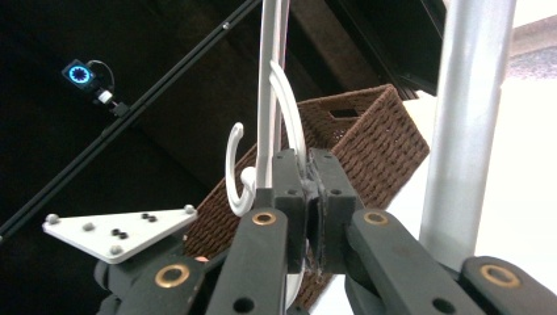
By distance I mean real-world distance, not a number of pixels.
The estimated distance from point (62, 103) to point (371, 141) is 1078 mm.
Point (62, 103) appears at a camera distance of 980 mm.
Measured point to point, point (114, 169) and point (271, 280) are 1187 mm apart.
